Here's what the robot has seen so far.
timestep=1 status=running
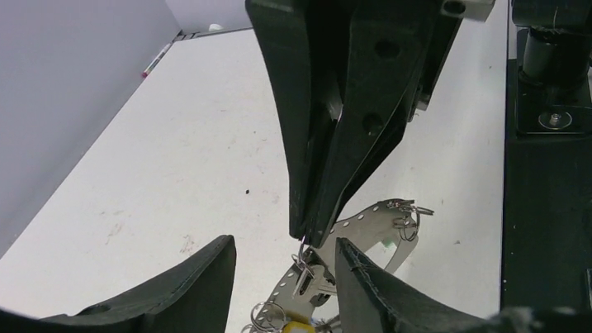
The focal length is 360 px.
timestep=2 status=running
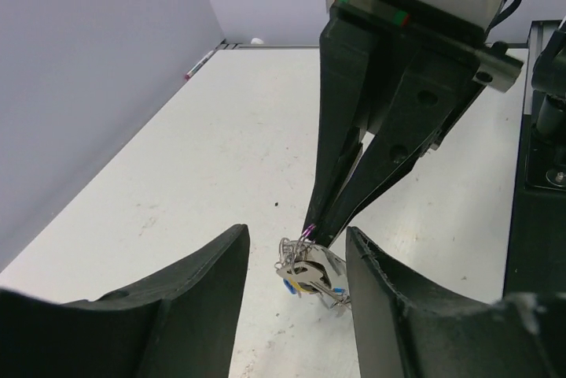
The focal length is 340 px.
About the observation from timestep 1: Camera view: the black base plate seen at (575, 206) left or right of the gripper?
Right
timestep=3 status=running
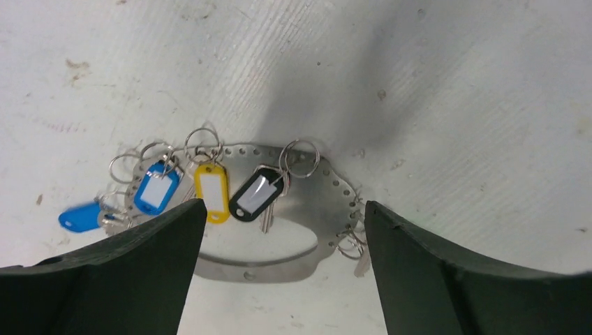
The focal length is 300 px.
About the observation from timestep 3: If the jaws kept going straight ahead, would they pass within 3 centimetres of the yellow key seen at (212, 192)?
No
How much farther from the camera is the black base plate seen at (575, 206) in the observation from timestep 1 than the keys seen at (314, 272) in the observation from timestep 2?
13.2 centimetres
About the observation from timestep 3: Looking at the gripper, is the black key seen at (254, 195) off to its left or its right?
Left
